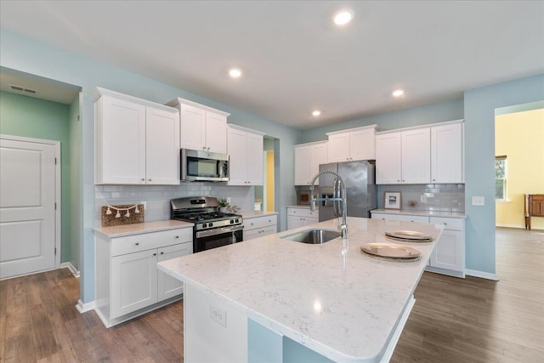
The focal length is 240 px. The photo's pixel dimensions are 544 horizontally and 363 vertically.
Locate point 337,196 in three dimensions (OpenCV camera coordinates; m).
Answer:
(0.51, 0.12, 1.86)

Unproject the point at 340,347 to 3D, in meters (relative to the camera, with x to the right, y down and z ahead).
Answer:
(0.17, 0.42, 0.61)

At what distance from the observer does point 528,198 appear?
6.71 metres

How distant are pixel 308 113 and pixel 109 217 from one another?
3602 mm

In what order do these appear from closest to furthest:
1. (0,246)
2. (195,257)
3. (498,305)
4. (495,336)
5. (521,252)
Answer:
(195,257)
(495,336)
(498,305)
(0,246)
(521,252)

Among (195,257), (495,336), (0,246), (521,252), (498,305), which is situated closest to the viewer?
(195,257)

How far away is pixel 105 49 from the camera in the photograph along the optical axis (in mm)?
2461

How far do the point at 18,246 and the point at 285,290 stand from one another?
464 centimetres

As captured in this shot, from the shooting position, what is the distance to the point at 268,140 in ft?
20.1

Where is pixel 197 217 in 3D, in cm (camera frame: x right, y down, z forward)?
(-96, 46, 308)

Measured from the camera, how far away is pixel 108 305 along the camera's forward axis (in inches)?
88.7

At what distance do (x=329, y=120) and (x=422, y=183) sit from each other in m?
2.16

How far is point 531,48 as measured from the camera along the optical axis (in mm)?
2426

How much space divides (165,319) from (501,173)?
9676mm

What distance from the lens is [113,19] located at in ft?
6.63

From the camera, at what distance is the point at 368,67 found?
281cm

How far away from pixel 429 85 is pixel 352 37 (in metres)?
1.77

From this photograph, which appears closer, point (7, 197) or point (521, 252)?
point (7, 197)

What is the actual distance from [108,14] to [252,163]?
2.69m

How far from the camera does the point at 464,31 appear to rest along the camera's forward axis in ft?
7.05

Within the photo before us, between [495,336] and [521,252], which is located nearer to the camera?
[495,336]

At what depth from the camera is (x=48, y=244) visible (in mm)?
3766

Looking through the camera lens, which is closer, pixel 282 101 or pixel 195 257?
pixel 195 257
